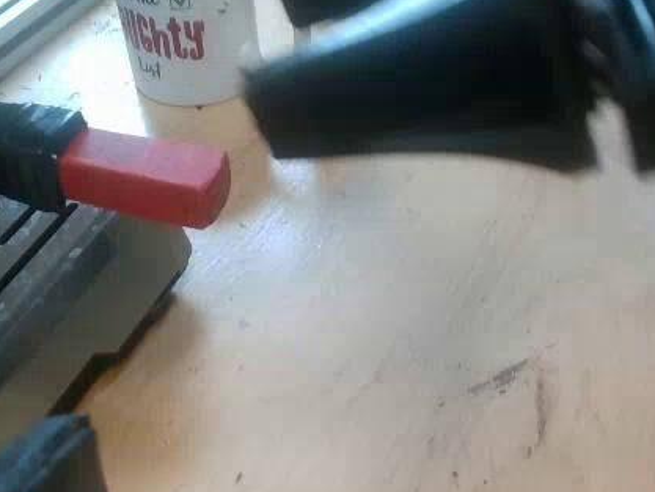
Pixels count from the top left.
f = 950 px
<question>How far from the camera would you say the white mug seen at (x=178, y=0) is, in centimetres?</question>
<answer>53.3</answer>
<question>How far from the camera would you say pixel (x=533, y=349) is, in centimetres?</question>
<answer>41.7</answer>
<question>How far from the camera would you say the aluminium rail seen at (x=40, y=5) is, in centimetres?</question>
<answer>63.4</answer>
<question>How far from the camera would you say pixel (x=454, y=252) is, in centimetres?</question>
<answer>46.9</answer>
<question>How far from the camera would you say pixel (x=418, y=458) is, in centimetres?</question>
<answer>37.7</answer>
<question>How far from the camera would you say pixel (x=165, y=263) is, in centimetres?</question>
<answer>43.3</answer>
